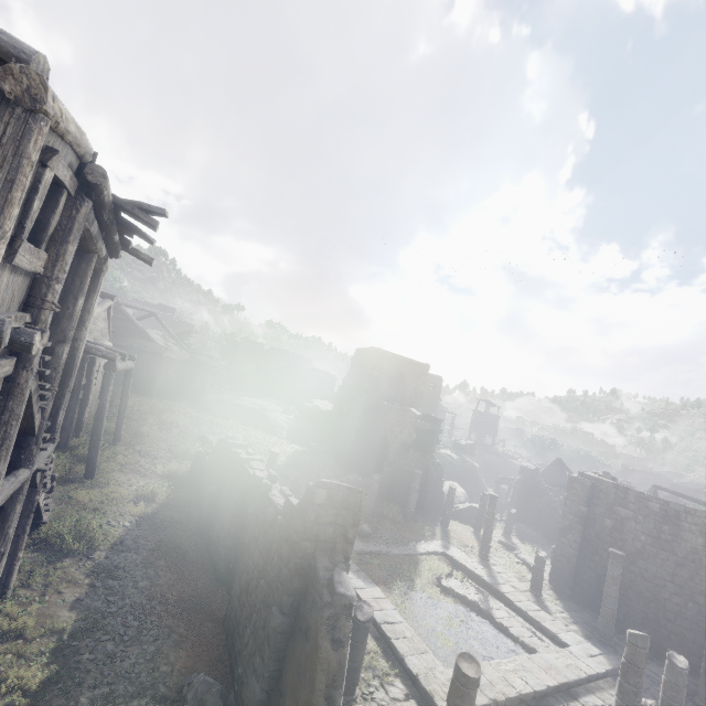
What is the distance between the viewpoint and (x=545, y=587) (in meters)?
20.3

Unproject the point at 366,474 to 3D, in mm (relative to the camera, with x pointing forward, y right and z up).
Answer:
(28891, 1129, -9976)

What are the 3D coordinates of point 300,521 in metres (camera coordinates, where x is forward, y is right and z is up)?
(7.44, -1.10, -3.54)

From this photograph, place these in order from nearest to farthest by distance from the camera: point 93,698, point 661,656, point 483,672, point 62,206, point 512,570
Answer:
1. point 62,206
2. point 93,698
3. point 483,672
4. point 661,656
5. point 512,570

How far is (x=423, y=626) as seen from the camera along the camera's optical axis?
1379 cm

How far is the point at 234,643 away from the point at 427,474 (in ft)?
66.3

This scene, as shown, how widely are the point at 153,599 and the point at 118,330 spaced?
995 inches

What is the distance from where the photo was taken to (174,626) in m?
9.77

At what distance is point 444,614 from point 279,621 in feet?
37.7

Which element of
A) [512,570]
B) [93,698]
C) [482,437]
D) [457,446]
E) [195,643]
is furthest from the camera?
[482,437]

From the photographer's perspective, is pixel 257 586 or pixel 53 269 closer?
pixel 53 269

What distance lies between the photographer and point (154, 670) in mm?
8336

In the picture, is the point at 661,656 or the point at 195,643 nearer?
the point at 195,643

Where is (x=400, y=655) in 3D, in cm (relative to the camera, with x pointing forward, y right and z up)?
(1112, 151, -954)

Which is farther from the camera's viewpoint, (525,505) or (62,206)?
(525,505)

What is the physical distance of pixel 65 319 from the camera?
7.39 metres

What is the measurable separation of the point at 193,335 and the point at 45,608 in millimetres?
35697

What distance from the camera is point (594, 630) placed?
16844 mm

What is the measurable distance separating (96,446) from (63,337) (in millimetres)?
11370

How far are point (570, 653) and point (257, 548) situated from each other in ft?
44.1

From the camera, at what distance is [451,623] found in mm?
14305

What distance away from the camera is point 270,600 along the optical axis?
7531 mm

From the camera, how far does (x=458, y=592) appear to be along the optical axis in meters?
17.5
